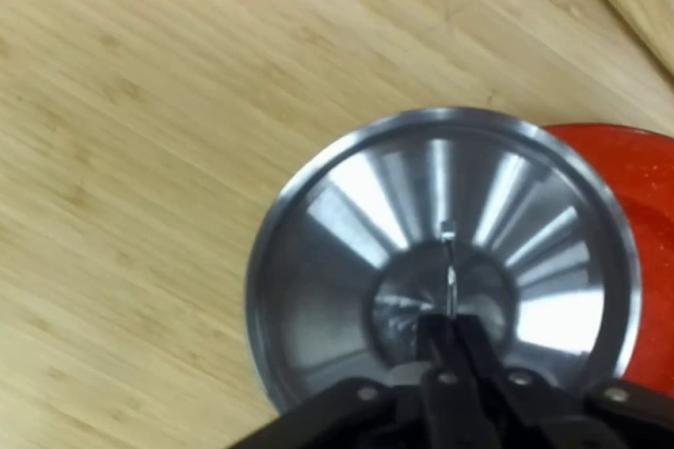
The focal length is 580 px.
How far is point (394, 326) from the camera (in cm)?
18.5
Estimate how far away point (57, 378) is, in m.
0.396
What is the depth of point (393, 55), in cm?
29.4
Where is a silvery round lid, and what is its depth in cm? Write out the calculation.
Pixel: (447, 191)
Opposite edges: (248, 266), (632, 242)
Span in pixels = √((632 - 248)² + (266 - 242)²) = 385 px
Actual span ≈ 11.9 cm
Depth = focal length · actual span / span in pixels = 580 · 11.9 / 385 = 17.9 cm
